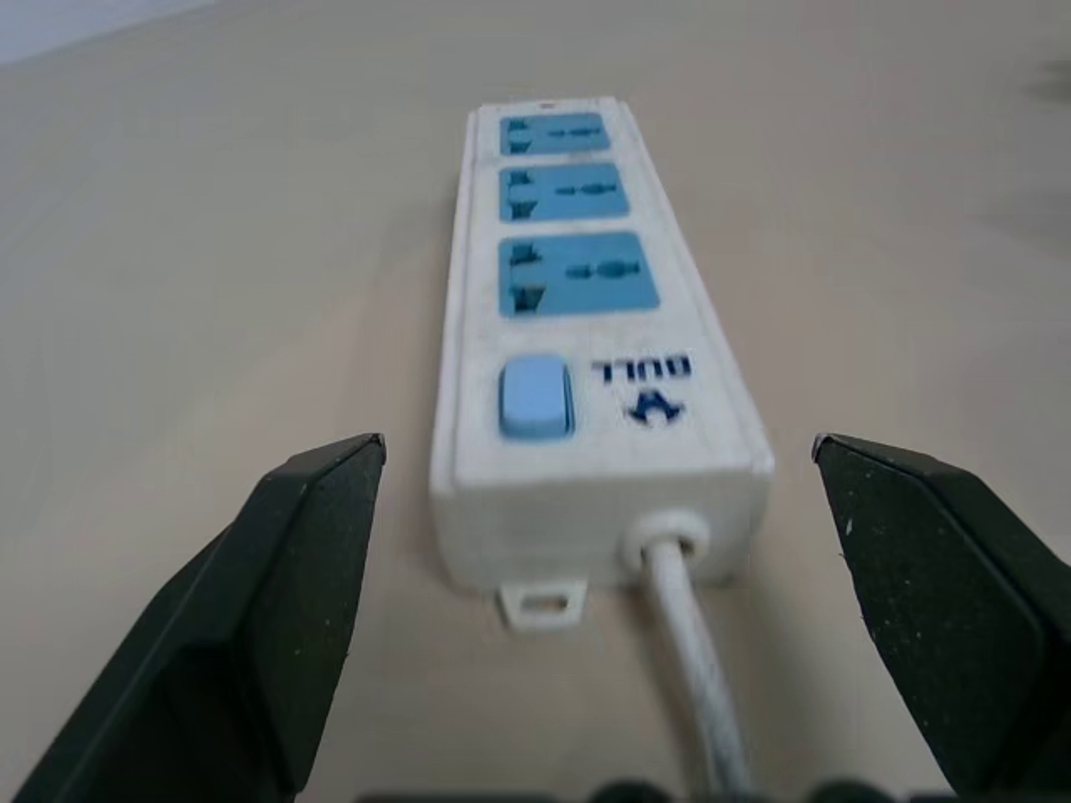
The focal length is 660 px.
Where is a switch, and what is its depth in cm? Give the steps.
Pixel: (536, 400)
Opposite edges: (499, 398), (571, 398)
Apparent size = 571 − 499 = 72 px
Physical size ≈ 1.2 cm
Depth = focal length × physical size / apparent size = 660 × 1.2 / 72 = 11.0 cm
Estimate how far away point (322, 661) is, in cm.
7.7
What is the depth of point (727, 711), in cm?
9.7
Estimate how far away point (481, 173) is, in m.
0.188
